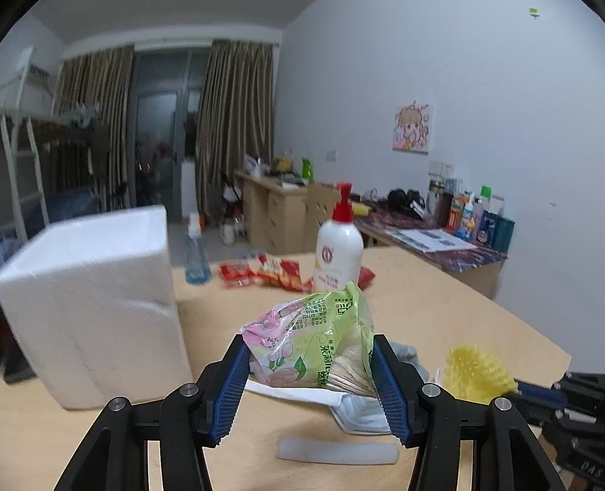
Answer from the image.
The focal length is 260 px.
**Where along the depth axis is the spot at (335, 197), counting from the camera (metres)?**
1.03 m

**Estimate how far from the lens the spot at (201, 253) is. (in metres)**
0.43 m

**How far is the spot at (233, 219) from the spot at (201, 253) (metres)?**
2.53 m

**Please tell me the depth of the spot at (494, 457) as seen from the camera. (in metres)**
0.04 m

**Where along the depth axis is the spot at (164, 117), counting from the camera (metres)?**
2.93 m

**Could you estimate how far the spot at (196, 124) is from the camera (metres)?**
3.17 m

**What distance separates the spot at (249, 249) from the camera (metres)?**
2.64 m

